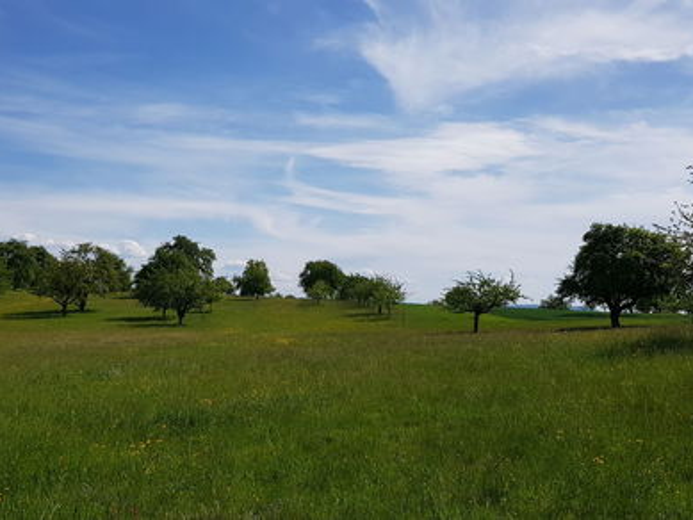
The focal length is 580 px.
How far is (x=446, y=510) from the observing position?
6471 millimetres

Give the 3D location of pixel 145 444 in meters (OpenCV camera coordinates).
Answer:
(-3.48, 3.18, 9.85)

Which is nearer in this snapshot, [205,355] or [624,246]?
[205,355]

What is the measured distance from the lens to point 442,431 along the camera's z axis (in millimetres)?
10065

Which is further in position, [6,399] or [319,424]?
[6,399]

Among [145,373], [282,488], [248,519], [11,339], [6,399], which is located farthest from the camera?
[11,339]

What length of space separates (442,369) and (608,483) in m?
9.83

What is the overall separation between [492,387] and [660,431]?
14.4ft

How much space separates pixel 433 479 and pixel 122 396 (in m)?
9.55

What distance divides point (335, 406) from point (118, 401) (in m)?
5.41

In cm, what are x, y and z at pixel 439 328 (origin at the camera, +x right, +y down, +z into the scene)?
(1057, 795, 6862)

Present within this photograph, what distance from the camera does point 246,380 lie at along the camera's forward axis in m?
16.6

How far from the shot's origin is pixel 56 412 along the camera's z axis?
12371 millimetres

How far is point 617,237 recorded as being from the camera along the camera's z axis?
60527 millimetres

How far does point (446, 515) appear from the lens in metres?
6.37

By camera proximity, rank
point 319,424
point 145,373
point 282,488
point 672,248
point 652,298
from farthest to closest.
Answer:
1. point 652,298
2. point 672,248
3. point 145,373
4. point 319,424
5. point 282,488

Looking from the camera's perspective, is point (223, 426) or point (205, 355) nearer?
point (223, 426)

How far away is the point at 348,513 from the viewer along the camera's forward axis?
6570 mm

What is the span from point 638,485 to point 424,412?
15.4 ft

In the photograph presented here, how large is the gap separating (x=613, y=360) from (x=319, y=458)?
1081 cm

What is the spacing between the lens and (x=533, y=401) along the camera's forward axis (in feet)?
38.7

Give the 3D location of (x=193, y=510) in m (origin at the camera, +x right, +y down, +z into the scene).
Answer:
(-1.78, 2.91, 6.68)

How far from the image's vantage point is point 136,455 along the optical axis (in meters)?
9.01
